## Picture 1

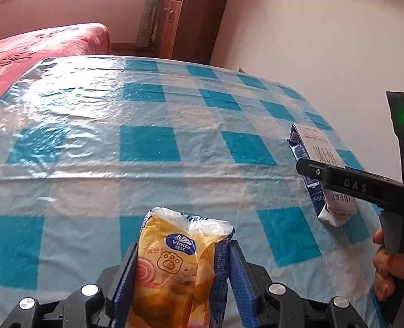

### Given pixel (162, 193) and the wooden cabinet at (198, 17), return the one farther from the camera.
the wooden cabinet at (198, 17)

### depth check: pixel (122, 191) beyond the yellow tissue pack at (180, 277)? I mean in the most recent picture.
yes

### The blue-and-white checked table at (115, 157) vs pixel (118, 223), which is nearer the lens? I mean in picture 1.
pixel (118, 223)

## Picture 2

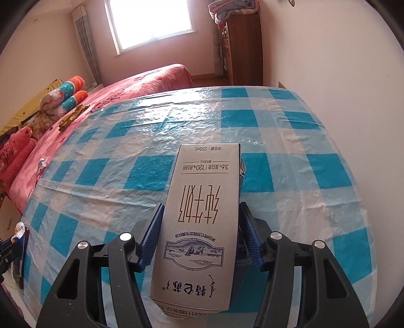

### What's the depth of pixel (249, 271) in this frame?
about 9.7 centimetres

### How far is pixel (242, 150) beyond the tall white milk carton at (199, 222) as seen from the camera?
about 8.9 centimetres

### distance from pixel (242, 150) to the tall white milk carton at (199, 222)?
about 11.7 centimetres

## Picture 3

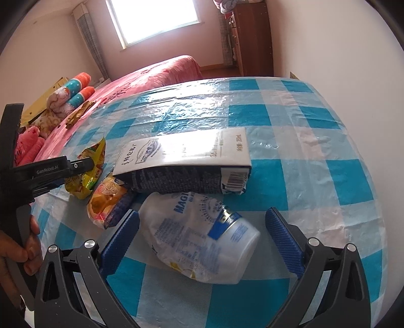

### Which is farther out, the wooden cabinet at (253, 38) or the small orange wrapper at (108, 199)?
the wooden cabinet

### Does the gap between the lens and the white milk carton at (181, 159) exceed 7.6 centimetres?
yes

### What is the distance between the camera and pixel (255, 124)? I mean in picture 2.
about 22.0 centimetres

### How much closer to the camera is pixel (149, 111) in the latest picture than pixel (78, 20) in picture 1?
154.8 centimetres

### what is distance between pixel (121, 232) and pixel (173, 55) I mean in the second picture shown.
about 272.3 centimetres

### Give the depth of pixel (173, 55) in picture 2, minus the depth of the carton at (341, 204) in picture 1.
184.0 centimetres

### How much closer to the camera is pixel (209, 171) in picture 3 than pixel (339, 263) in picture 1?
5.3 centimetres

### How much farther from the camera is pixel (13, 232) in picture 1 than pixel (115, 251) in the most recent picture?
3.9 centimetres

